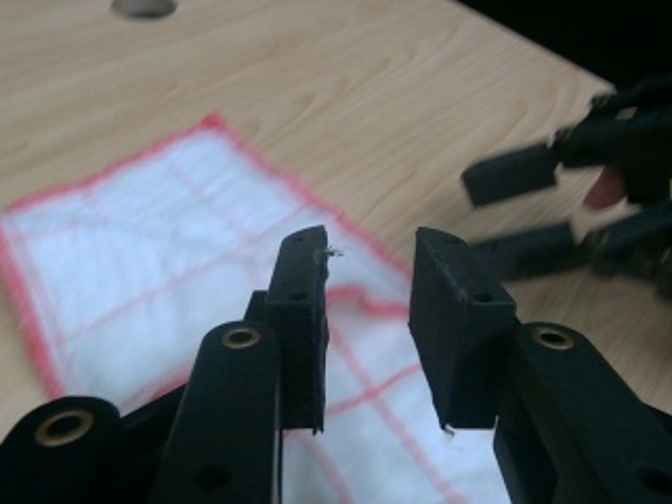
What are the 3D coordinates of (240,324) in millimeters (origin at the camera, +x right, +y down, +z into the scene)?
(-16, 12, 75)

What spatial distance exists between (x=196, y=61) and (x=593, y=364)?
12.92 inches

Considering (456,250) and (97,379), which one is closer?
(456,250)

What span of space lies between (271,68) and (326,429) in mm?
257

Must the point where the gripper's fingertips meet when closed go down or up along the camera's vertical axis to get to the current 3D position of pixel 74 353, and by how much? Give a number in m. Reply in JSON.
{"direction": "down", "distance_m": 0.035}

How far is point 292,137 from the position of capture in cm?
28.8

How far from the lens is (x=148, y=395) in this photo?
0.588 feet

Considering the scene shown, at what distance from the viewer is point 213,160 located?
0.866 feet

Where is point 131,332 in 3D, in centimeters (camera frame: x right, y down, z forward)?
(-8.9, 3.5, 19.5)

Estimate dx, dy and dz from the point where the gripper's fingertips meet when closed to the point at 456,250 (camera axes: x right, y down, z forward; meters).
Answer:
(0.017, -0.008, -0.020)

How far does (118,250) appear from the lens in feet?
0.719

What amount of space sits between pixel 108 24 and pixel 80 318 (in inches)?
9.94

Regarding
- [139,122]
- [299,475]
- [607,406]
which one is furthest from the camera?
[139,122]

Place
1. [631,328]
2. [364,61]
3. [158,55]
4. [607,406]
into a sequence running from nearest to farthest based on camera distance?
[607,406], [631,328], [158,55], [364,61]

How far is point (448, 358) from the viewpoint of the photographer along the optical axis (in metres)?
0.081

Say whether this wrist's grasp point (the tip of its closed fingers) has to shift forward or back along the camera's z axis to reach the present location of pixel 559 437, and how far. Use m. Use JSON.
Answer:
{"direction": "back", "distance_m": 0.058}

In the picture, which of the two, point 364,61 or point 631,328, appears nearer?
point 631,328

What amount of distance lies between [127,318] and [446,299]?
0.162 m

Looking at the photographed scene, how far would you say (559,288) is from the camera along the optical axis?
0.245 metres

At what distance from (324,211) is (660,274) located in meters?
0.156

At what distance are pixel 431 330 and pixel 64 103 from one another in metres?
0.284

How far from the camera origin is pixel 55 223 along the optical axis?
223 millimetres

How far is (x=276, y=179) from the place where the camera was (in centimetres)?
26.3

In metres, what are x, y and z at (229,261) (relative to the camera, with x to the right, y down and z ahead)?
(-0.052, 0.005, 0.224)

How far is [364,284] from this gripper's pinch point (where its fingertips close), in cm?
11.4

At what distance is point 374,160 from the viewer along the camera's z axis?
0.286 metres
